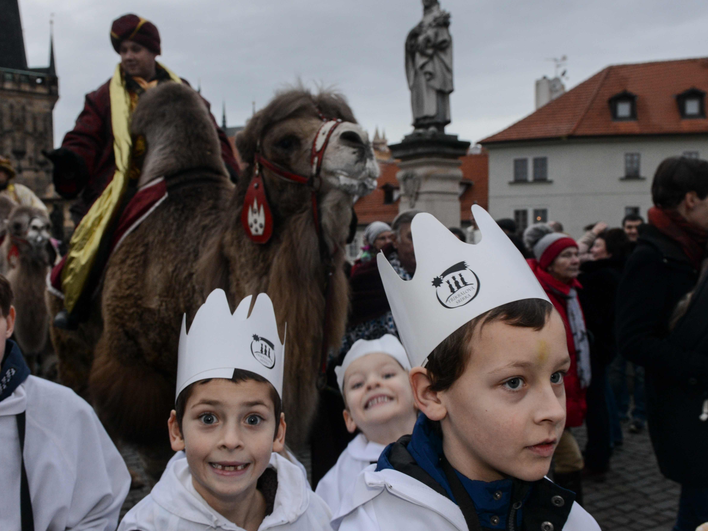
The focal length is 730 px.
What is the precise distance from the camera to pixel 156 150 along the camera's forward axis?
4.30 metres

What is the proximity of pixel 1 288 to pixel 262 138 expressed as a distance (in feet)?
5.71

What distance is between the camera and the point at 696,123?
36.9 m

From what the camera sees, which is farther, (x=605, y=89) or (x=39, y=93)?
(x=39, y=93)

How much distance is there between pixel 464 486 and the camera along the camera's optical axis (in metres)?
1.48

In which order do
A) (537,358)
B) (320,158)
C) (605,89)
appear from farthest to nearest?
(605,89), (320,158), (537,358)

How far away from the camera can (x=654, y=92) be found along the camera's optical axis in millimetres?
38460

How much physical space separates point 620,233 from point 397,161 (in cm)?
725

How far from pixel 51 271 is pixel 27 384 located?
2.73 m

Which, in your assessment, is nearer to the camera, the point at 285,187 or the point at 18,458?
the point at 18,458

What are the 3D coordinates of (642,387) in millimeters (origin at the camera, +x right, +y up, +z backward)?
(3383, -1429, -8514)

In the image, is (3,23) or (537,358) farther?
(3,23)

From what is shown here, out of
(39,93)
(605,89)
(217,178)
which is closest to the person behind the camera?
(217,178)

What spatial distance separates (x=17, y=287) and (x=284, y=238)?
4.63m

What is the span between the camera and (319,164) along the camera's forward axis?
11.5 feet

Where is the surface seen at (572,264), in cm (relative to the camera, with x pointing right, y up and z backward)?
(148, 1, -494)

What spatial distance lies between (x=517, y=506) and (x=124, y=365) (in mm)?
3040

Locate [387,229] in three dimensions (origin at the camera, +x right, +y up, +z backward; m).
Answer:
(0.29, 0.30, -6.24)

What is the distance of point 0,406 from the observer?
2233mm

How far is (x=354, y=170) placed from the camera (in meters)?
3.42

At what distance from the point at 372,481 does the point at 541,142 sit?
126ft

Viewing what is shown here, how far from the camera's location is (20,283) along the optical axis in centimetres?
718

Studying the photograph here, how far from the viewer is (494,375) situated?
4.61 ft
